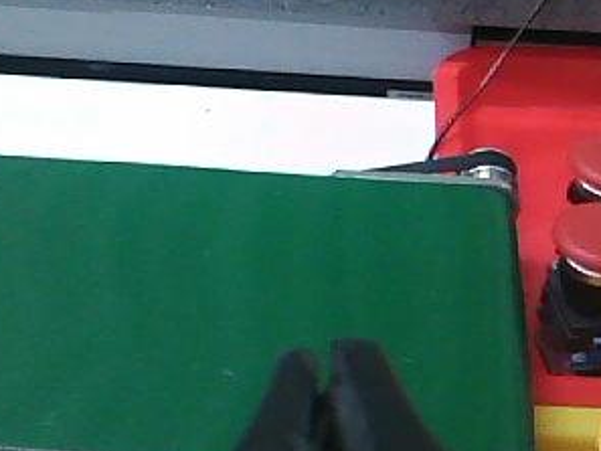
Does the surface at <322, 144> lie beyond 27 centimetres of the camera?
yep
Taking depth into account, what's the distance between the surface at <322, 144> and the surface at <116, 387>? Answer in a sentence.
The surface at <322, 144> and the surface at <116, 387> are 24.9 centimetres apart.
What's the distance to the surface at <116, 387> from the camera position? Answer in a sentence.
Relative to the camera, the surface at <116, 387> sits at a depth of 34.4 centimetres.
